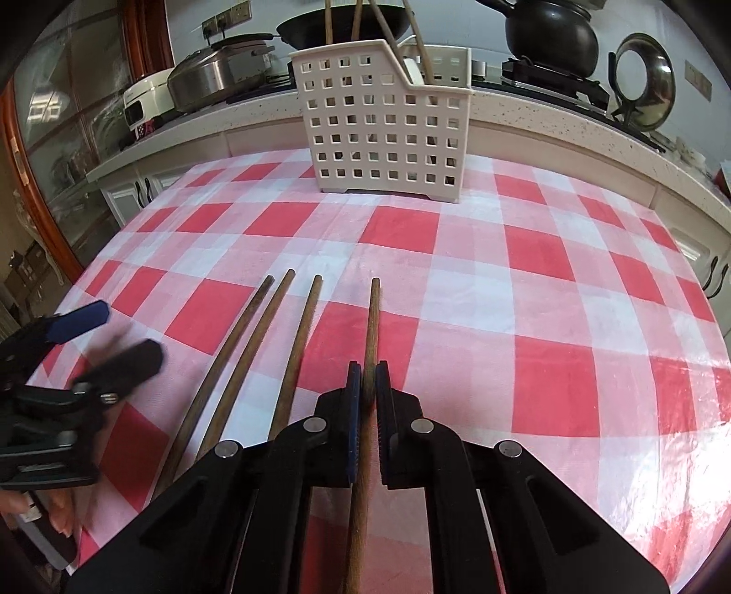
Determine whether point x=431, y=457 or point x=470, y=247 is closer to the camera. Reply in plain English. It looks like point x=431, y=457 is nearer.
How much depth separates point x=172, y=357 from point x=278, y=99? Roughly is fine. Reply in plain English. 16 centimetres.
Give me the depth of point x=343, y=317. Roughly is fine. Reply in plain English. Close to 16 centimetres.
How far from the camera would you say point x=450, y=262 is? Roughly is fine. Reply in plain English. It's about 19 centimetres away.
what is distance of point x=536, y=275 to the camera
Roughly is fine. Reply in plain English. About 17 centimetres.
Using depth, how far is point x=172, y=357 from point x=470, y=247? Roughly is fine. Reply in plain English. That's roughly 22 centimetres.
